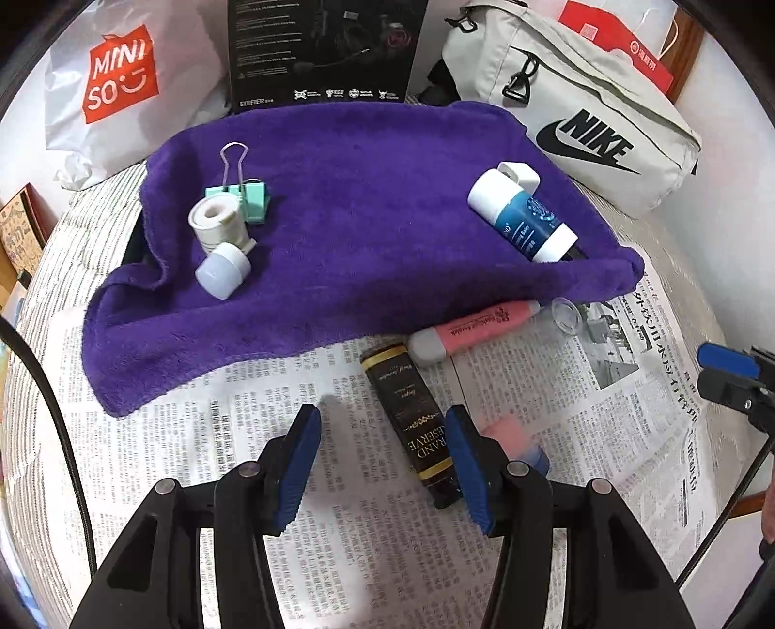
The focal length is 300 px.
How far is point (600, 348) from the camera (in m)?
0.17
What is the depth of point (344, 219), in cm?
17.6
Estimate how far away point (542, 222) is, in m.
0.16
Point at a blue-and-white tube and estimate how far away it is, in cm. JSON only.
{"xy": [523, 218], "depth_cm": 16.2}
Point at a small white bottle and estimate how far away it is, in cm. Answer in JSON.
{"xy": [223, 271], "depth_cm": 12.8}
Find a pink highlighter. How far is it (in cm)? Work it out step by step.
Position in the image: (472, 329)
Opposite edges: (469, 315), (479, 343)
Size in pixels = √((479 − 469)² + (343 − 315)²) = 30 px
True size ≈ 1.5 cm
Depth = focal length × true size ÷ size in pixels = 300 × 1.5 ÷ 30 = 15.0 cm
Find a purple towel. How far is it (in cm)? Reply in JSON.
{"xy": [364, 232], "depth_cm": 17.2}
